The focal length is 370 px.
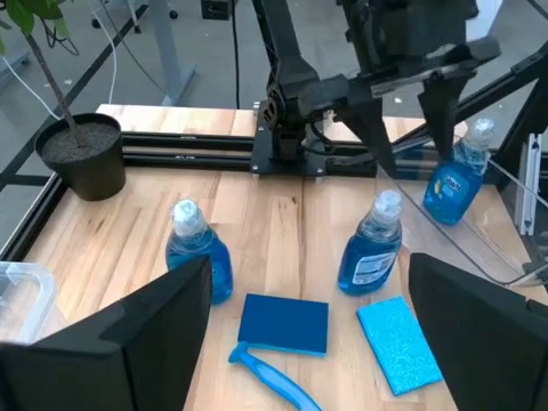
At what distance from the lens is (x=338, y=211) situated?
1.907ft

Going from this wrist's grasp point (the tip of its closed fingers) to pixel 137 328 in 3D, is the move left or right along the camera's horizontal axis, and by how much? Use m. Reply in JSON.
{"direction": "left", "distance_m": 0.036}

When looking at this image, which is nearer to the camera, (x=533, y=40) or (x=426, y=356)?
(x=426, y=356)

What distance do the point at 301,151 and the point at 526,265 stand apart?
14.74 inches

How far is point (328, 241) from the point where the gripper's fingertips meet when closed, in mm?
440

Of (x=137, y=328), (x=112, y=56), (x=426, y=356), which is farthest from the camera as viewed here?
(x=112, y=56)

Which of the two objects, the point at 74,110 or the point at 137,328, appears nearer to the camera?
the point at 137,328

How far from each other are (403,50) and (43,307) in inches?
14.08

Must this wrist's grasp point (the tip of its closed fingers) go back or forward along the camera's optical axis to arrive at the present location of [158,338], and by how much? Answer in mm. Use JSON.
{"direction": "back", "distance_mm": 39}

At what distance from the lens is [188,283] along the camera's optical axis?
8.6cm

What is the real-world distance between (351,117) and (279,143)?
0.912 ft

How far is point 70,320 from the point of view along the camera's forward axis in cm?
45.7

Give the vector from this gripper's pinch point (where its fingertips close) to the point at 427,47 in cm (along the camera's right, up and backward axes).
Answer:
(10.0, 13.6, -15.9)

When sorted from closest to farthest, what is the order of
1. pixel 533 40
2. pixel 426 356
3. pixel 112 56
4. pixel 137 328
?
pixel 137 328, pixel 426 356, pixel 112 56, pixel 533 40

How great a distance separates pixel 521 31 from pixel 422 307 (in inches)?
153.46

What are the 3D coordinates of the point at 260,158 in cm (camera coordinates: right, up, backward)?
(-2.2, 8.0, -63.2)

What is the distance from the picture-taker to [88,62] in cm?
265.2

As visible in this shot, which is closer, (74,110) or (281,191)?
(281,191)

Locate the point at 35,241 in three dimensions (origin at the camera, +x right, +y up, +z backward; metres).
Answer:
(-0.347, -0.053, -0.540)

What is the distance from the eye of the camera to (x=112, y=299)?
0.478 meters

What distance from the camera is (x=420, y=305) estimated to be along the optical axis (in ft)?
0.319

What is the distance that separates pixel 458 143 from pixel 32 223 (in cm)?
61.9

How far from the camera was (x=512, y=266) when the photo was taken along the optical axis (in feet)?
1.686

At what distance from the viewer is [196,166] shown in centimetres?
64.3

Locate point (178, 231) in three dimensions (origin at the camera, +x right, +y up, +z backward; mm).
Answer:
(-95, -26, -372)

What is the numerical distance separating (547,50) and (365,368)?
458 mm

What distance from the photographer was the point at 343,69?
2.642 m
